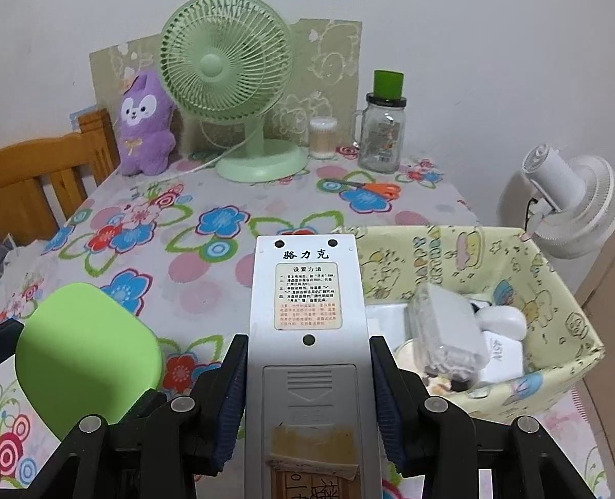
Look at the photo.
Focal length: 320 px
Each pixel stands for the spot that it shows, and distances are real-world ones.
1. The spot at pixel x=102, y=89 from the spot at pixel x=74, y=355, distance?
70.4 cm
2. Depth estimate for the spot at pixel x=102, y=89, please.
54.8 cm
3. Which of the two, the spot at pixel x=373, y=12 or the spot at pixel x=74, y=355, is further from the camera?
the spot at pixel x=373, y=12
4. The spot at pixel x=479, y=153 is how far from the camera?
68.9 cm
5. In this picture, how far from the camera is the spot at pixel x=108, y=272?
35.6 cm
